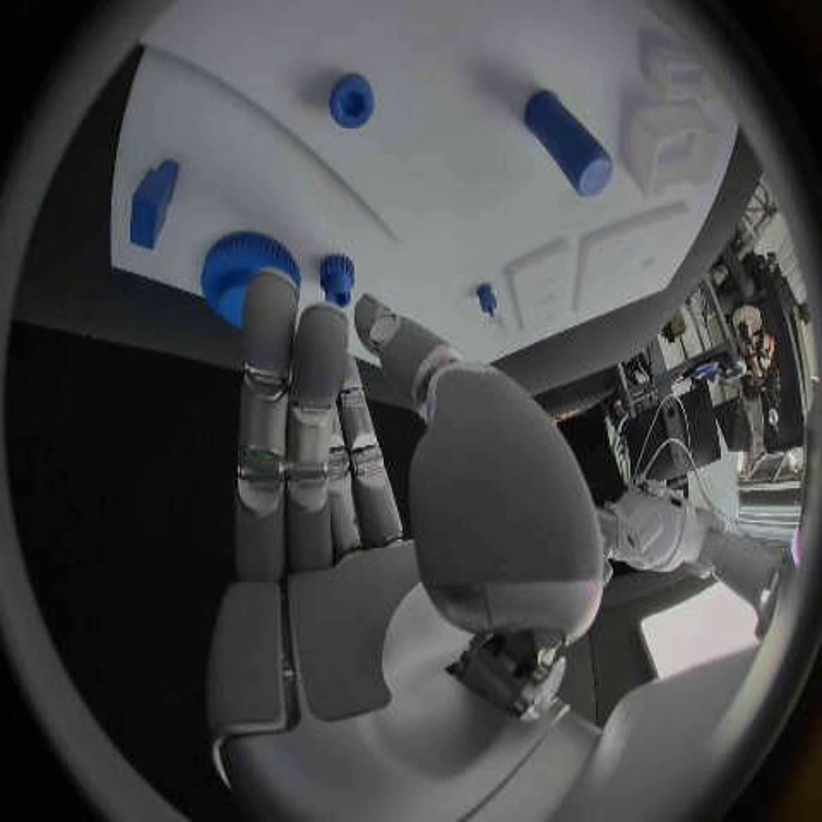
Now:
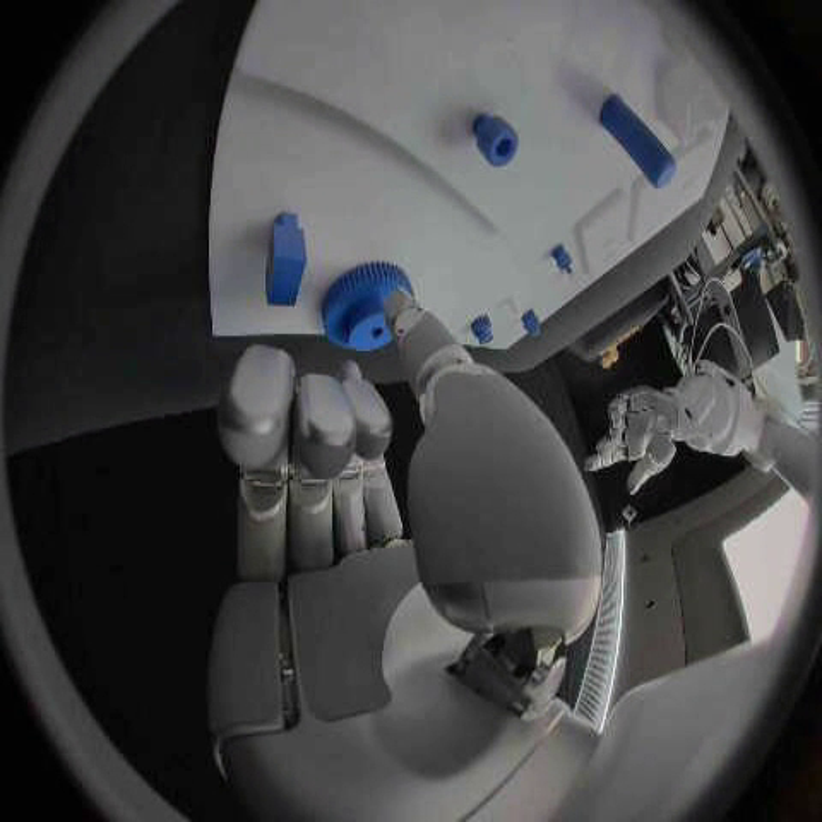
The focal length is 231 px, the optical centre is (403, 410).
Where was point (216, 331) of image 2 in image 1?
[114, 261]
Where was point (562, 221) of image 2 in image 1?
[488, 256]
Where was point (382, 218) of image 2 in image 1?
[260, 186]
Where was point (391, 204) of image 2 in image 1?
[269, 173]
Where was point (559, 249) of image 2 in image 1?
[485, 288]
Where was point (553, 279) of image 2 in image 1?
[481, 324]
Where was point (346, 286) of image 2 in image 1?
[221, 251]
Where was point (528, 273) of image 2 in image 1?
[447, 304]
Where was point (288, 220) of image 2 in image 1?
[169, 168]
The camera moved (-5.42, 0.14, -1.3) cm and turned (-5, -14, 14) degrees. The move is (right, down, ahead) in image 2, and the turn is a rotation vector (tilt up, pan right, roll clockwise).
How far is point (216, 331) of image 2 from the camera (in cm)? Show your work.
Match in image 1: (114, 261)
Lens distortion: too large to triangulate
Depth by eye ~ 10.5 cm
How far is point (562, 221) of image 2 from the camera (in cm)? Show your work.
Match in image 1: (488, 256)
Lens distortion: too large to triangulate
Depth by eye ~ 12.7 cm
